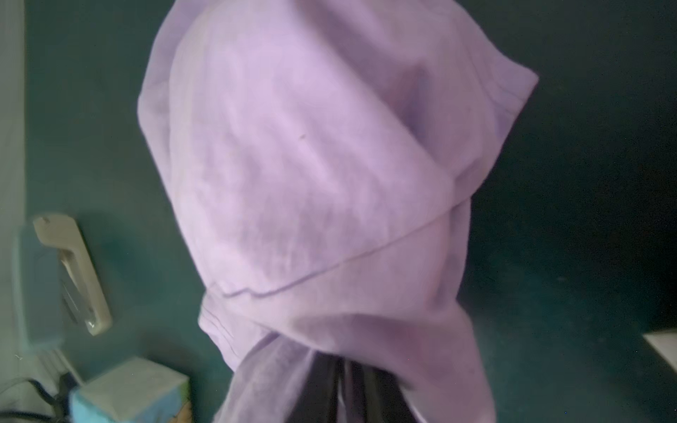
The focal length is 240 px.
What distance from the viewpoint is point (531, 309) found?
0.382ft

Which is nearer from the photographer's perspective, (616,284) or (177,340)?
(616,284)

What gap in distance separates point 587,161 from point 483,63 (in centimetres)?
6.0

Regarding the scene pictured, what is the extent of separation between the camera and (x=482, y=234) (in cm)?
12.2

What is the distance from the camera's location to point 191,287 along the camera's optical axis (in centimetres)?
22.9

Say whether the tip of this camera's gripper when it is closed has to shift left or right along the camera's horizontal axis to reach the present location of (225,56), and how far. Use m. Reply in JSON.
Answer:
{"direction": "left", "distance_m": 0.031}

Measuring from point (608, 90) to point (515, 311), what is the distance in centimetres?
10.0

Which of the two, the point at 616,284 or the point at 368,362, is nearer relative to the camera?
the point at 368,362

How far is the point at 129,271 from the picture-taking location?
0.915 feet

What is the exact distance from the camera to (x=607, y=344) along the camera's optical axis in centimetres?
10.5

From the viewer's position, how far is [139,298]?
0.27m

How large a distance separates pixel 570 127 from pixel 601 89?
17mm

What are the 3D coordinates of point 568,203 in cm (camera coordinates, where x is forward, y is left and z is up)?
(10.7, -10.1, 0.1)

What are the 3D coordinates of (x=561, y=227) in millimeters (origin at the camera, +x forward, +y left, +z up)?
(109, -100, -10)

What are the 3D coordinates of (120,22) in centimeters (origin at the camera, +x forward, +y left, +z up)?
(24.0, 22.7, 17.3)

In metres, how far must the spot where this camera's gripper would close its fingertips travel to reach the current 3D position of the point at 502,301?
0.09

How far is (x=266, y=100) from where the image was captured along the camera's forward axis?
2.43 inches

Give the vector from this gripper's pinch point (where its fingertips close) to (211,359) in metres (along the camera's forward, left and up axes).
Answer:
(0.133, 0.126, -0.088)

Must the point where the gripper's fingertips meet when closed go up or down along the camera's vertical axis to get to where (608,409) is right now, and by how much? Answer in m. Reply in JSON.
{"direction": "down", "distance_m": 0.036}

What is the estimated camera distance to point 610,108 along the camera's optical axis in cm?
9.9

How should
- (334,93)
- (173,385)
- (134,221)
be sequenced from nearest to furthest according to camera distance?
(334,93) < (173,385) < (134,221)

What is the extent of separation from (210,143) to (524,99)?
130 mm

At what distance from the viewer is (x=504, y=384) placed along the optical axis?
4.88 inches

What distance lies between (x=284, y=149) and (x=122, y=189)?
1.027 feet

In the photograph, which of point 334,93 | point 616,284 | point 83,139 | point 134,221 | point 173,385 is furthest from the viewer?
point 83,139

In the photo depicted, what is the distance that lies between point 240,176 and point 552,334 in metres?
0.15

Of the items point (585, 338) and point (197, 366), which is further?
point (197, 366)
